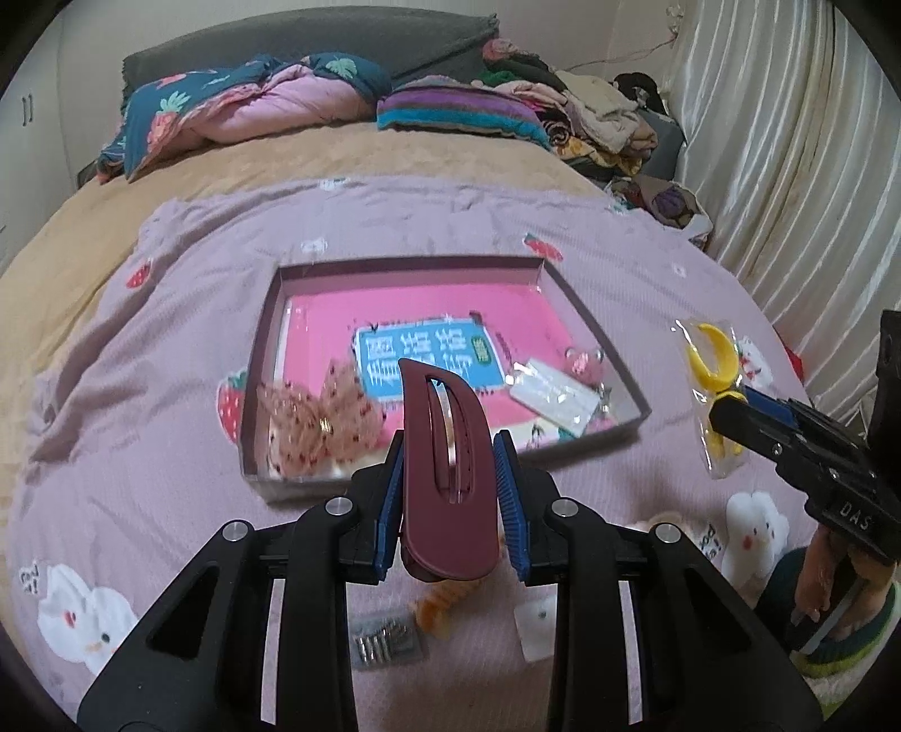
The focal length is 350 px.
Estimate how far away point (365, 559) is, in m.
0.065
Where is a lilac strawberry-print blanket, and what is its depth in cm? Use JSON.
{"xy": [168, 349], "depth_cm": 25.1}
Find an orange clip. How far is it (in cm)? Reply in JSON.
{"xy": [444, 606], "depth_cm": 16.8}
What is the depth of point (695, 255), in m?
0.576
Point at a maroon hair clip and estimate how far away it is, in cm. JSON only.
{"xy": [447, 473], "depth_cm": 10.4}
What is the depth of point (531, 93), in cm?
122.7
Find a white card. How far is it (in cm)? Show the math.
Location: (555, 394)
Opposite edges: (539, 415), (564, 374)
Size in the image = √((564 − 539)² + (415 − 374)²) = 48 px
True size ≈ 4.1 cm
Depth = focal length × true size ÷ size in the image = 350 × 4.1 ÷ 48 = 29.9 cm
